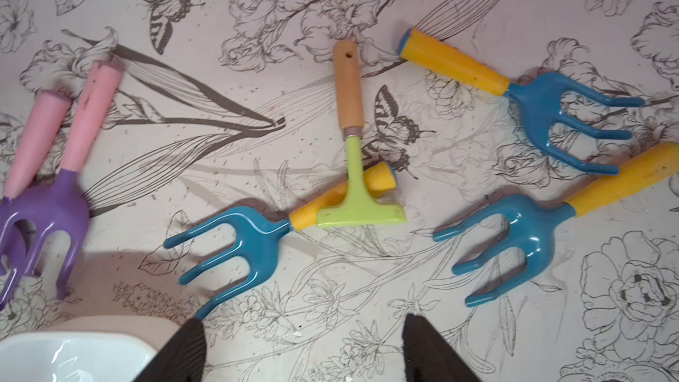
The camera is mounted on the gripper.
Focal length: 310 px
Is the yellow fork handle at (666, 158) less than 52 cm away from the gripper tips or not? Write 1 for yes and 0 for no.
1

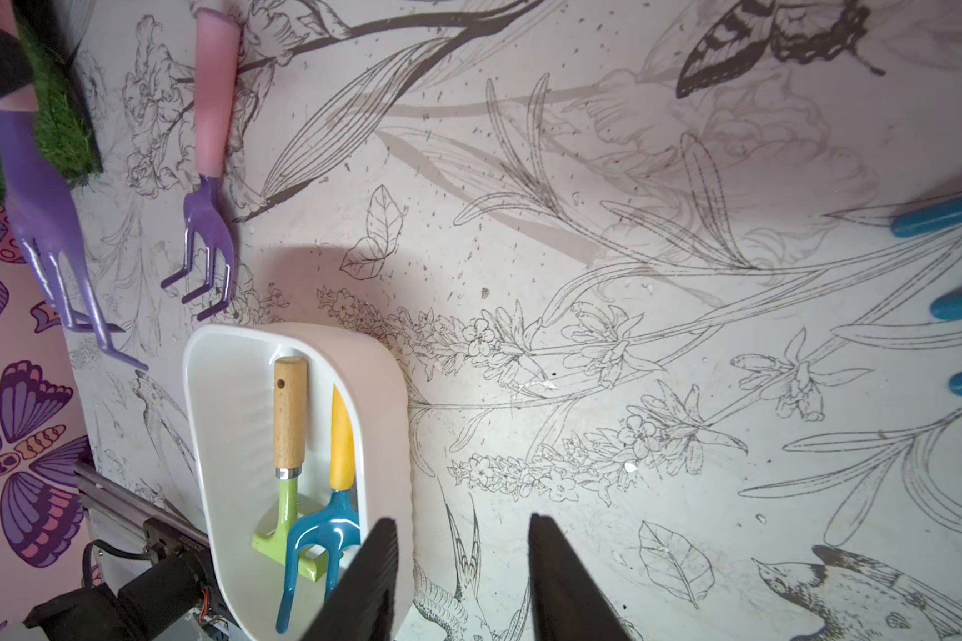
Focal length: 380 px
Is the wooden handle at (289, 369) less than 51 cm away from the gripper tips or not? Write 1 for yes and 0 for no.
1

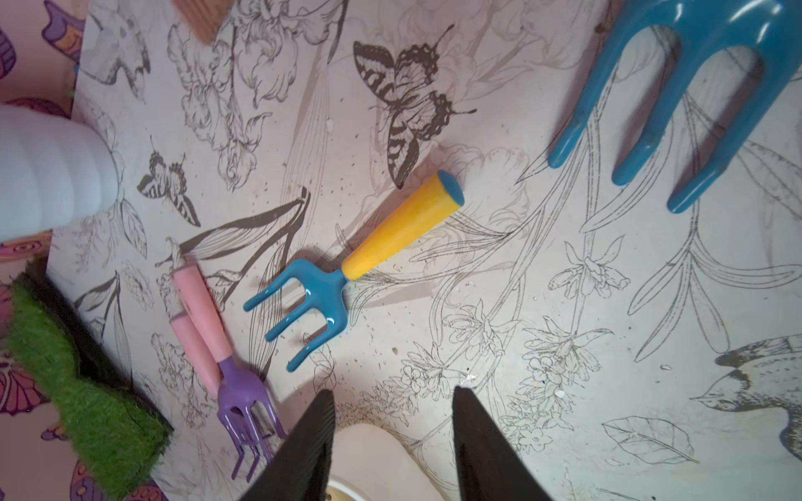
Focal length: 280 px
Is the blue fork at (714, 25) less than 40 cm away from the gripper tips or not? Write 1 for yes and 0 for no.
1

